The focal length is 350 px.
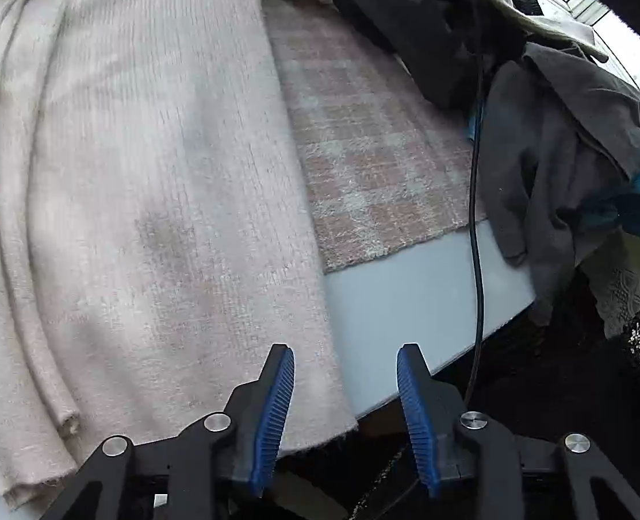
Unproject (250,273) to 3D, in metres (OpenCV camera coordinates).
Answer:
(-0.035, 0.007, 0.175)

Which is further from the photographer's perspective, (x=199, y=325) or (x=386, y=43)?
(x=386, y=43)

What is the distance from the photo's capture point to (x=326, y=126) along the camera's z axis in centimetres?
21.9

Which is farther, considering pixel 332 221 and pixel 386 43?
pixel 386 43

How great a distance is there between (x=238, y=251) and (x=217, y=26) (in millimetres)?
177

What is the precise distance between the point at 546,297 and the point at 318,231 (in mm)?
191

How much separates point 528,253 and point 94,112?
318mm

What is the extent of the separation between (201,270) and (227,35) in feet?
0.574

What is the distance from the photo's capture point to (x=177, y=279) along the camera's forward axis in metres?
0.161

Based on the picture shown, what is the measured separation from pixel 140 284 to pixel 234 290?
0.155ft

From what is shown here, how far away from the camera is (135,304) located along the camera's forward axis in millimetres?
151

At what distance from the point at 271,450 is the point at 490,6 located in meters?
0.333

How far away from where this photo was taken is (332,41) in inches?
9.95

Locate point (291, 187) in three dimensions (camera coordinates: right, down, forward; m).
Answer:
(-0.016, -0.041, 0.196)

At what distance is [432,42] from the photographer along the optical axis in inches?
8.94

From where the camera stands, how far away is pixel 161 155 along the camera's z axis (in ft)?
0.572

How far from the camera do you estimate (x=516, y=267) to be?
0.796ft

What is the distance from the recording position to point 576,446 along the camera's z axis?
5.6 cm

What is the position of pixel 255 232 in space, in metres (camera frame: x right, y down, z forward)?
(-0.034, -0.014, 0.181)

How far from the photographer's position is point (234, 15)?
0.217 m
